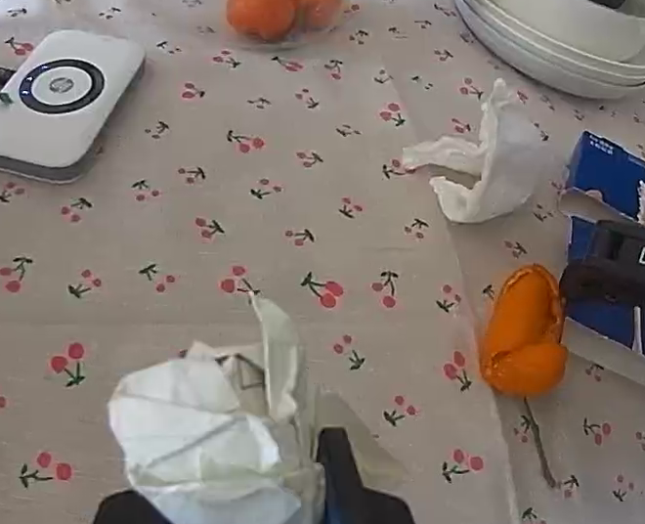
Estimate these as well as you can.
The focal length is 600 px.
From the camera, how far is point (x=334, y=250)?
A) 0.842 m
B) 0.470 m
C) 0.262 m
C
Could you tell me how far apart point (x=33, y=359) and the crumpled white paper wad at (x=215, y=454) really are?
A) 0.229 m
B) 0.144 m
B
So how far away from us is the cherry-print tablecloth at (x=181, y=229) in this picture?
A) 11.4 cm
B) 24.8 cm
B
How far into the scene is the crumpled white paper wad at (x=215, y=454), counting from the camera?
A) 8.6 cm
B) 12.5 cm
A
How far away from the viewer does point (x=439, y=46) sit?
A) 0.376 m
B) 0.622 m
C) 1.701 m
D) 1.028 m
A
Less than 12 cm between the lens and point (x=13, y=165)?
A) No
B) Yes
A
